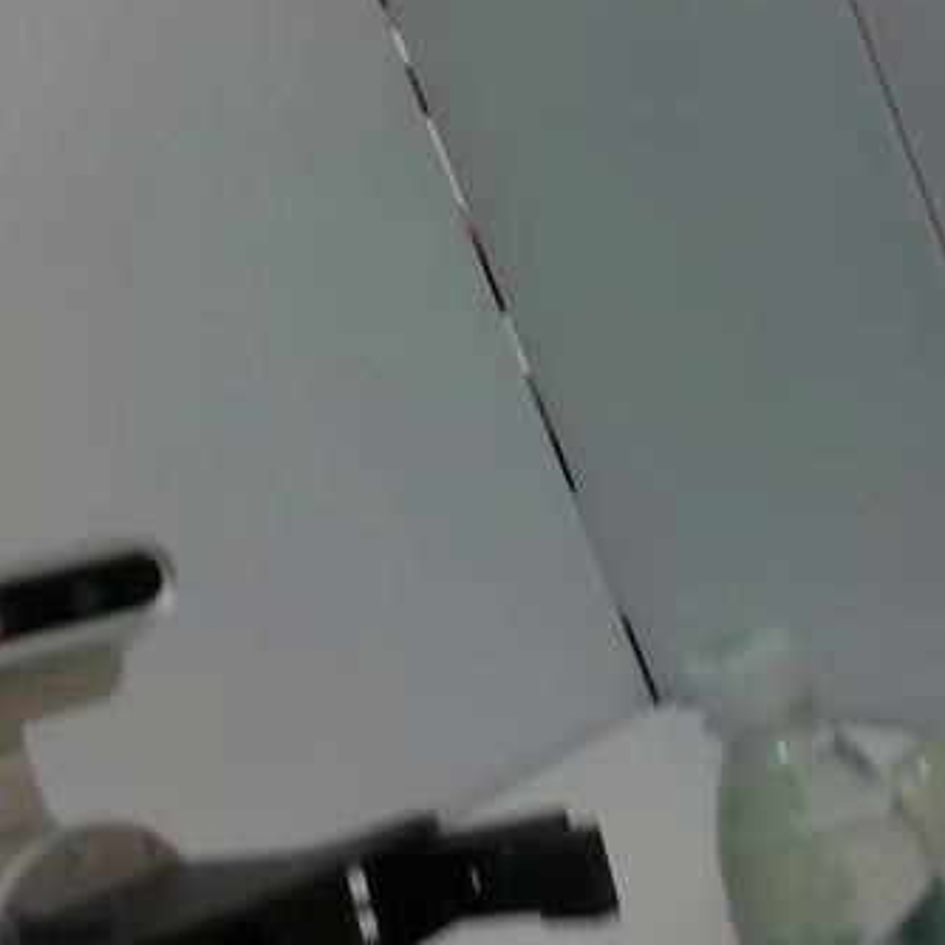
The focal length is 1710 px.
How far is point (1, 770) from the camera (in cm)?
40.7
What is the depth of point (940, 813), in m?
0.659
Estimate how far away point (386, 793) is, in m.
0.996
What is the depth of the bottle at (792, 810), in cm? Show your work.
Physical size ≈ 4.9 cm
Edge pixels: (718, 838), (883, 778)
Size in the image = √((883 - 718)² + (838 - 778)²) = 176 px
Distance = focal length · physical size / size in the image = 1710 · 4.9 / 176 = 47.6 cm
